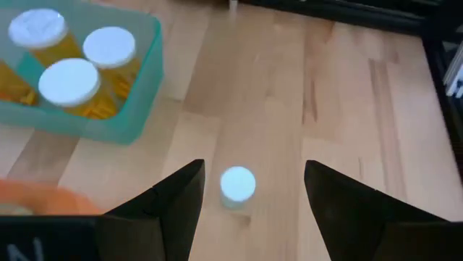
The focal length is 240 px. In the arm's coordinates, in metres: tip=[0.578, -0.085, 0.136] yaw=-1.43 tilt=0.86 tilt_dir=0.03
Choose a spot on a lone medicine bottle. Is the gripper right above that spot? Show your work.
Lone medicine bottle: at (236, 184)
Where the gripper would land: (228, 219)
Gap right in the image ~ 0.000 m
Gap up in the image ~ 0.015 m
Image right, in the arm's axes = (cos(yaw), sin(yaw)) = (cos(-1.43), sin(-1.43)) = (0.140, -0.990)
Image up, in the arm's axes = (-sin(yaw), cos(yaw)) = (0.990, 0.140)
Move = gap right * image right + gap up * image up = 0.000 * (0.140, -0.990) + 0.015 * (0.990, 0.140) = (0.015, 0.002) m
New position = tip + move = (0.578, -0.085) + (0.015, 0.002) = (0.593, -0.083) m
Length of the move = sqrt(0.015**2 + 0.002**2) = 0.015 m
Lined up (within 0.02 m)? 0.015 < 0.02, so yes
